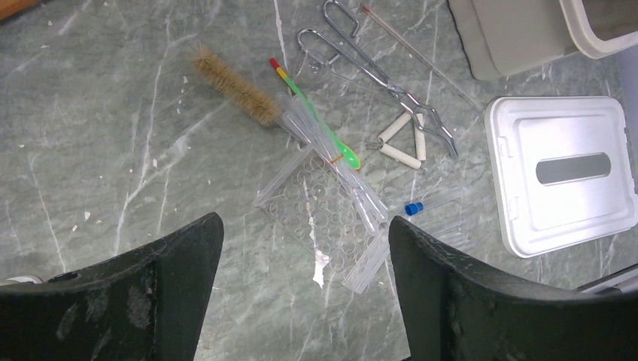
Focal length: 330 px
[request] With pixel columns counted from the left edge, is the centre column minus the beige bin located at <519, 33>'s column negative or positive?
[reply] Negative.
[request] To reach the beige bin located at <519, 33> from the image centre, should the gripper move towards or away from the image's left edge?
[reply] Away from.
